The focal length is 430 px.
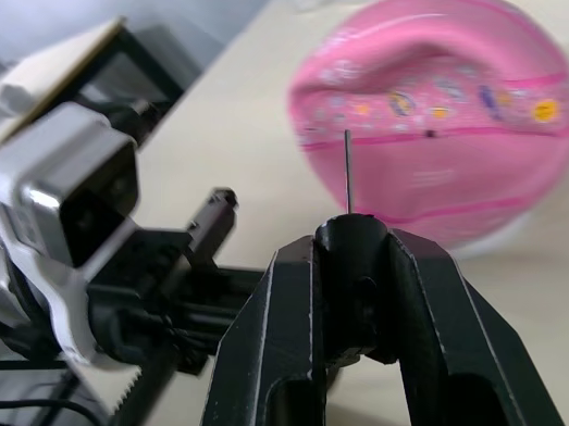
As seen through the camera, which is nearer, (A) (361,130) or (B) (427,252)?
(B) (427,252)

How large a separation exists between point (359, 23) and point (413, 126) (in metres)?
0.076

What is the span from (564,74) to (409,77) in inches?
3.30

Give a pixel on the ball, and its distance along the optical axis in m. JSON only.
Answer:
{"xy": [440, 103], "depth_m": 0.262}

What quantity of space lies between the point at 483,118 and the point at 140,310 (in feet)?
0.700

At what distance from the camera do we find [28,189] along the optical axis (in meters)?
0.150

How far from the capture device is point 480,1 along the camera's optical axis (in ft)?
0.756

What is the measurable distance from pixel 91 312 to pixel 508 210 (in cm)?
22.9

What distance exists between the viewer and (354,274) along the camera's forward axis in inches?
3.34

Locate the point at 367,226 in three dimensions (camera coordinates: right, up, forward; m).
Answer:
(0.018, -0.003, 0.093)

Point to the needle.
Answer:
[347,168]

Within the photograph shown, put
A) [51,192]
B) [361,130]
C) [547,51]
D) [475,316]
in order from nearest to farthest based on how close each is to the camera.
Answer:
[475,316] → [51,192] → [547,51] → [361,130]

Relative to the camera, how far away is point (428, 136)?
0.280 m

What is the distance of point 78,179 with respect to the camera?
0.154 metres

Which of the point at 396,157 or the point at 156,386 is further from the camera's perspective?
the point at 396,157

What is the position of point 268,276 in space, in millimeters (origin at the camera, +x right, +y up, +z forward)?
(-3, -11, 76)

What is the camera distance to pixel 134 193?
0.597 feet

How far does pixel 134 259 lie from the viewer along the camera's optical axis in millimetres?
186

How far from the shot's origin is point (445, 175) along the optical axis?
27.2 cm
